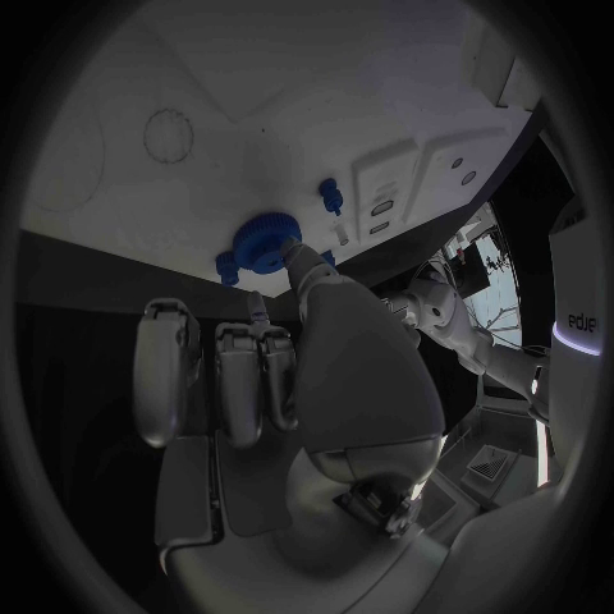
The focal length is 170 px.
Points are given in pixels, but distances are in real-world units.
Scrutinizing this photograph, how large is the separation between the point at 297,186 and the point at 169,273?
12.9 cm

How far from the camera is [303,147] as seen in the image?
0.267ft

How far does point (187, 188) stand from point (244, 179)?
0.034 meters

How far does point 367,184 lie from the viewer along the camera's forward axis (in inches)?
4.51

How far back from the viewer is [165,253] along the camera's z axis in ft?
0.352

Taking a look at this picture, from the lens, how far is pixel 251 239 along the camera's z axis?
0.124 metres

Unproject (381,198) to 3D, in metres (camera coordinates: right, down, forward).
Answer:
(0.071, -0.078, 0.135)

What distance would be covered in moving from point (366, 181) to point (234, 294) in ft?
0.670

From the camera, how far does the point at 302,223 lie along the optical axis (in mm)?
148

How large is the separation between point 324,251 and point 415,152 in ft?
0.456

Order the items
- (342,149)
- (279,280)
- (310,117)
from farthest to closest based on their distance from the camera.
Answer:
(279,280) → (342,149) → (310,117)

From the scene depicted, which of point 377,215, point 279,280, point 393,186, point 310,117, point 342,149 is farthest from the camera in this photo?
point 279,280

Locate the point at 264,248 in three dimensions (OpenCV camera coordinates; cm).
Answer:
(-3.1, -3.7, 13.3)

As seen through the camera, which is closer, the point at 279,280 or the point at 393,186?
the point at 393,186

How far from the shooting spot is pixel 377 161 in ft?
0.318

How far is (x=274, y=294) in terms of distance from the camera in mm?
302

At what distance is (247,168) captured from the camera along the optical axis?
82 mm

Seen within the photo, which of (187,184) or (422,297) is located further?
(422,297)

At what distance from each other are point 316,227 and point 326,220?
1.1 centimetres

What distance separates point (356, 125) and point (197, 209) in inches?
4.07

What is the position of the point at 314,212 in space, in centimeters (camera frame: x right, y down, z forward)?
(1.0, -6.5, 14.0)

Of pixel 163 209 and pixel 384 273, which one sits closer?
pixel 163 209

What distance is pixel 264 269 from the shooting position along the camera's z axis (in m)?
0.154
